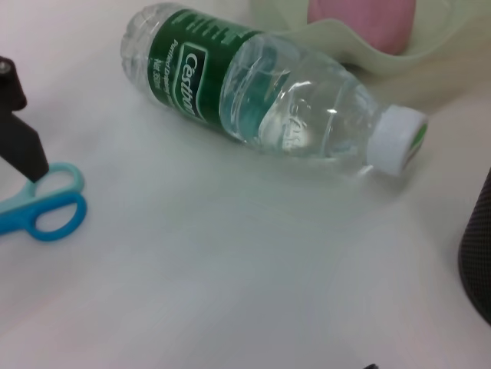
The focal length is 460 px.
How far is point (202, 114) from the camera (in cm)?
25.9
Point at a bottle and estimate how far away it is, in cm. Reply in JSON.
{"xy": [277, 94], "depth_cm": 23.0}
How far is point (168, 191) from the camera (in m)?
0.266
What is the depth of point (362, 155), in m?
0.226
